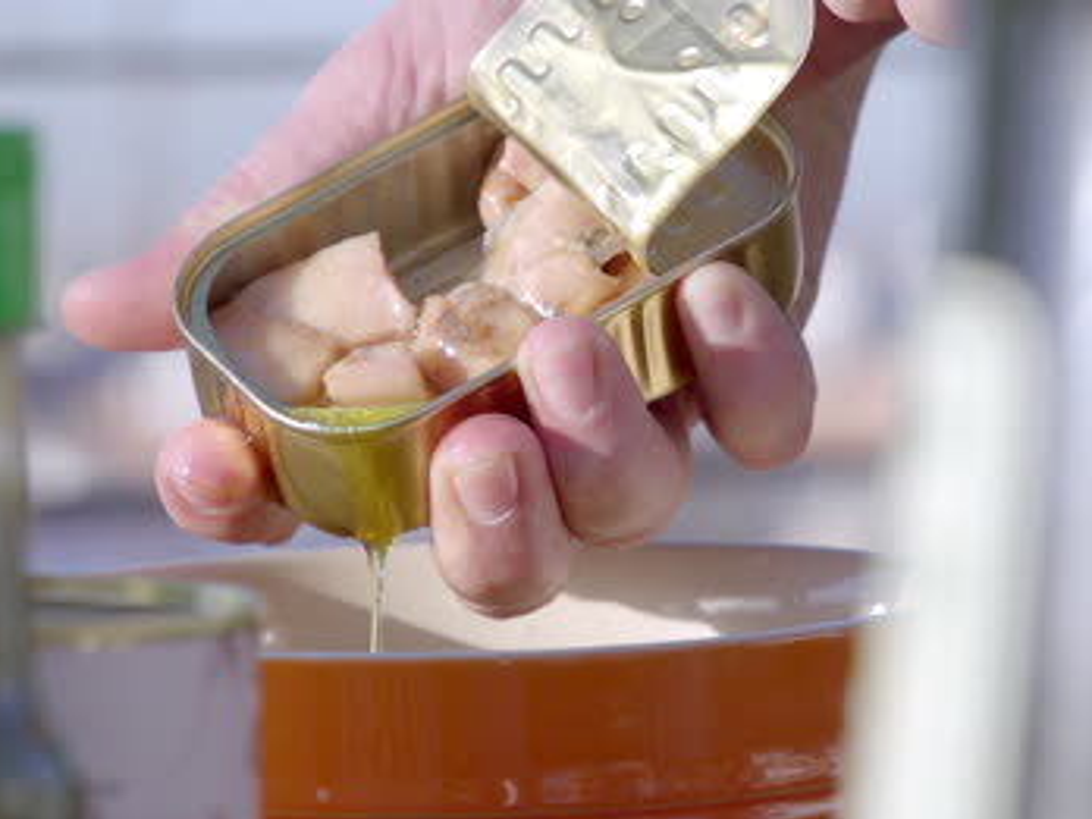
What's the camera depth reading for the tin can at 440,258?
around 58.6 cm

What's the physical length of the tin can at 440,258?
around 10.3 cm

